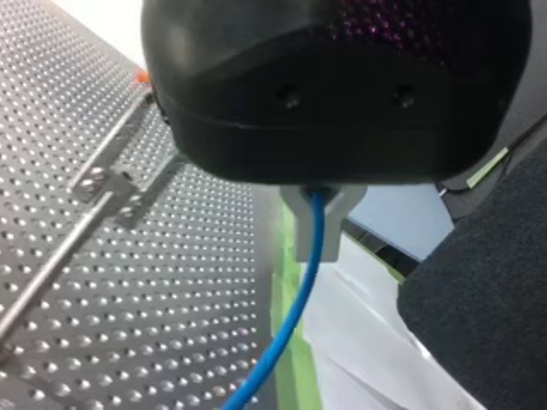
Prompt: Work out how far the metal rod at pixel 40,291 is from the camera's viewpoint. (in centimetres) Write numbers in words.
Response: twenty-four centimetres

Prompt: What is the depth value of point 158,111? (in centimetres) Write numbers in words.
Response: seventy-one centimetres

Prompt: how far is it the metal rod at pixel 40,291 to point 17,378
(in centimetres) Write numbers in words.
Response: five centimetres

